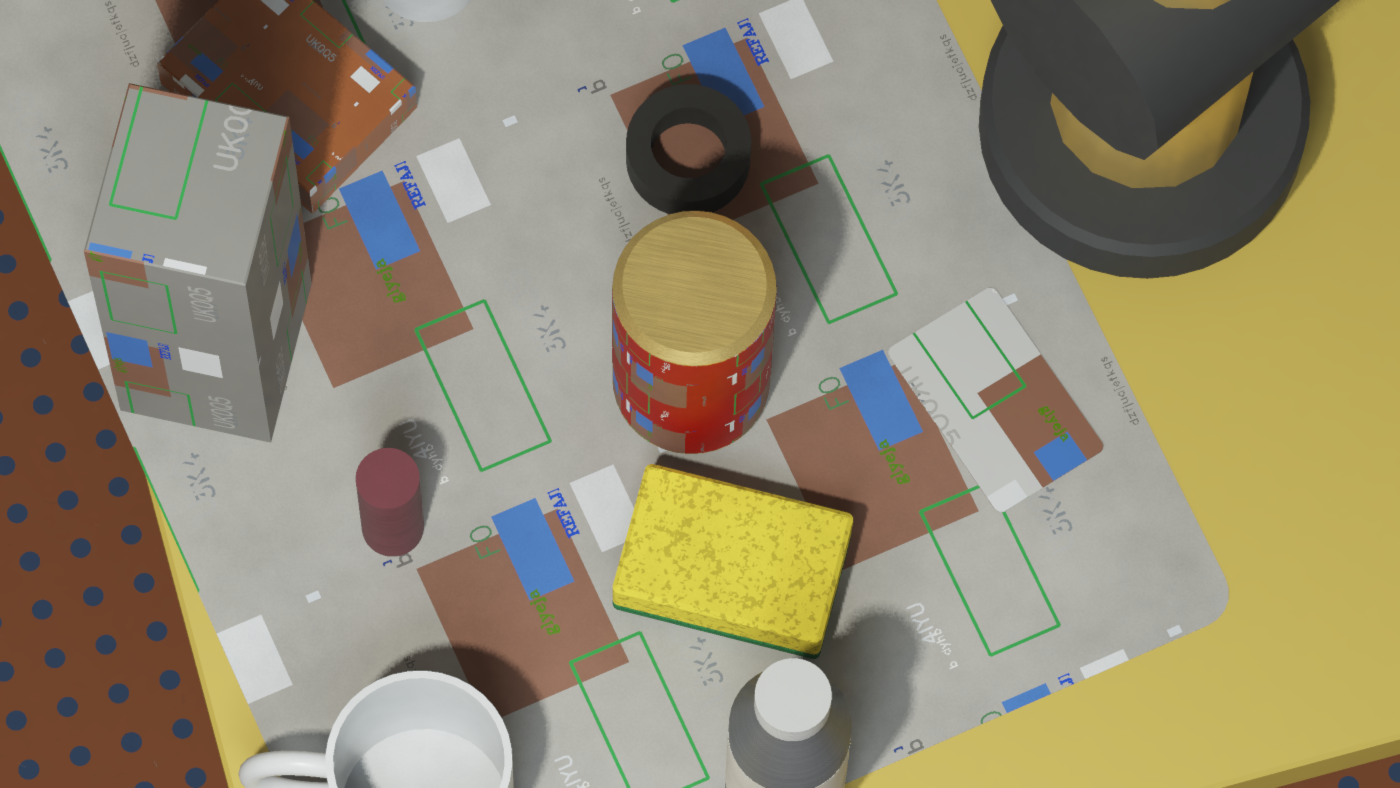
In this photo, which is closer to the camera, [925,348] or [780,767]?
[780,767]

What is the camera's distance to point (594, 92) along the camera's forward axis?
8.944 feet

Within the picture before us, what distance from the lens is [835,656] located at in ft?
8.69

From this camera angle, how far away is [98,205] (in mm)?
2498

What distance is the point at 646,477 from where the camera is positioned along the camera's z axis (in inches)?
104.06

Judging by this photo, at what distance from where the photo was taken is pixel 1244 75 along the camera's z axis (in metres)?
2.54

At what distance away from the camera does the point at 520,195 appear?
8.893 feet

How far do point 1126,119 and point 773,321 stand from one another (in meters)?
0.17

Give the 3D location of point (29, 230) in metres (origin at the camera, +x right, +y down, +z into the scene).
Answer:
(-0.370, -0.090, 3.532)

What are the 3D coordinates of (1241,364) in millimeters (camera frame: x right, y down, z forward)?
(228, -12, 2691)

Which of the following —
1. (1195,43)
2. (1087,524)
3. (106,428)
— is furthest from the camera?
(106,428)

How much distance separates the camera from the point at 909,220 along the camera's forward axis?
2.71 meters

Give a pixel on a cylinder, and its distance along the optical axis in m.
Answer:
(390, 502), 2.597 m

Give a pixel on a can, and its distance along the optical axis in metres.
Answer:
(692, 331), 2.563 metres

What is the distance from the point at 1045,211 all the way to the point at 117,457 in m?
0.94

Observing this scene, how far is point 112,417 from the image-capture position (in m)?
3.50

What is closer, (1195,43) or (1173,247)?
(1195,43)

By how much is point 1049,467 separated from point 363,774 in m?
0.31

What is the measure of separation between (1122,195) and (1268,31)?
0.17 meters
